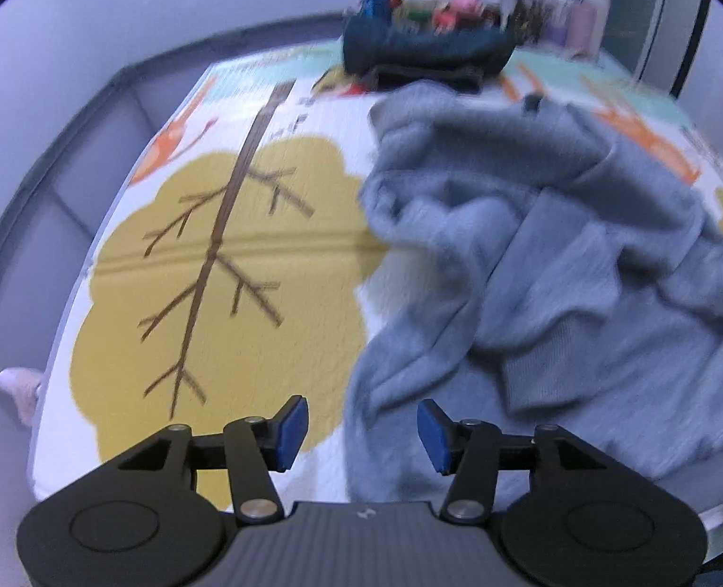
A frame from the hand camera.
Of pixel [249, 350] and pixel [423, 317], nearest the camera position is pixel [423, 317].
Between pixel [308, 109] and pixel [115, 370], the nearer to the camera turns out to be pixel [115, 370].
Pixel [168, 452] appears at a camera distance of 77 mm.
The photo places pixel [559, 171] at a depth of 270 mm.
